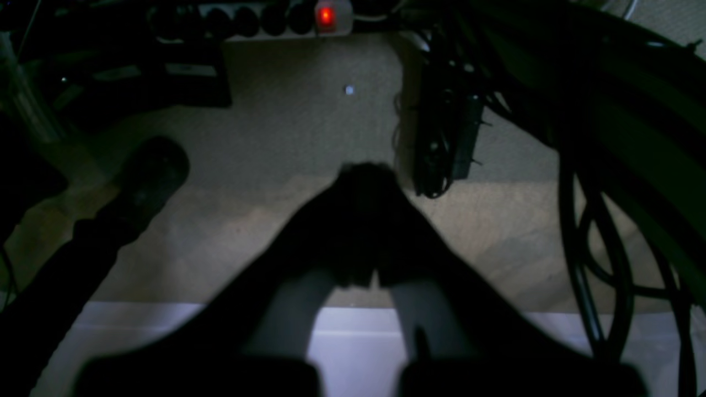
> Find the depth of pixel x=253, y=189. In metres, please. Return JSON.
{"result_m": 0.838}
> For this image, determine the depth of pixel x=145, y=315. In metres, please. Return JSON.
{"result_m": 1.126}
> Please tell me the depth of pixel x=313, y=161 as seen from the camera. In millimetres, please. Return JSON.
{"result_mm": 775}
